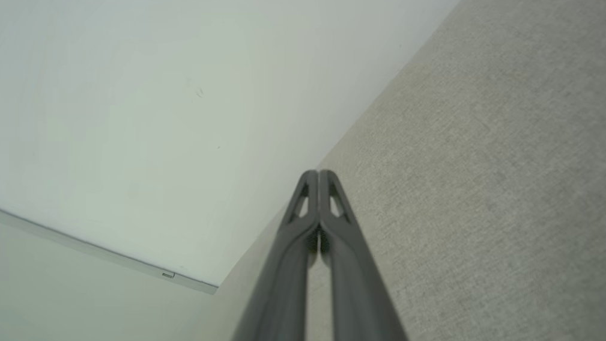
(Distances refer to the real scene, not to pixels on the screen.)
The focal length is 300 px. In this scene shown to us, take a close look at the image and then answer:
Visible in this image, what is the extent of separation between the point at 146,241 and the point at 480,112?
0.95 m

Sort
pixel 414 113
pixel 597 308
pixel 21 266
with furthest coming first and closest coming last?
pixel 21 266
pixel 414 113
pixel 597 308

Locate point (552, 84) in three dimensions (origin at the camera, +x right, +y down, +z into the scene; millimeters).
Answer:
(158, -54, 174)

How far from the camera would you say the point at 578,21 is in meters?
0.18

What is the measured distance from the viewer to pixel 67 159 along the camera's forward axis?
29.16 inches

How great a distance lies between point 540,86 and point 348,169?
0.21 metres

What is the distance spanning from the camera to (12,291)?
77.3cm

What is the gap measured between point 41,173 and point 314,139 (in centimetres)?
71.5

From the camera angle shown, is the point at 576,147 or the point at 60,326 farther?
the point at 60,326

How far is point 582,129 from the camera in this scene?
149 millimetres

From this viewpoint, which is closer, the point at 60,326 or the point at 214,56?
the point at 214,56

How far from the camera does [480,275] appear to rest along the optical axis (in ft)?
0.54

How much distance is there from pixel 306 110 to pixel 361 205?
37.8 cm

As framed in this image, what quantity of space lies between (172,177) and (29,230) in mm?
541

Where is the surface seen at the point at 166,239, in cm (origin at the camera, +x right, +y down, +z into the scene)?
(-40.6, 20.6, 89.8)

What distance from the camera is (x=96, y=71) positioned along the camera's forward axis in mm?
607

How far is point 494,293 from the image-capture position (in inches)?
6.10

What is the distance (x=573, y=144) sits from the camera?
0.494ft

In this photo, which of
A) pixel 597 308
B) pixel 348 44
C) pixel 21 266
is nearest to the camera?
pixel 597 308

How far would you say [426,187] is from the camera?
0.748 feet

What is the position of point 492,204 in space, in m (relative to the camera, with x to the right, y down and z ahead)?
(0.117, 0.021, 0.176)

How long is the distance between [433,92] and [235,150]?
1.677 ft

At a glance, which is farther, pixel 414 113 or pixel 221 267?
pixel 221 267
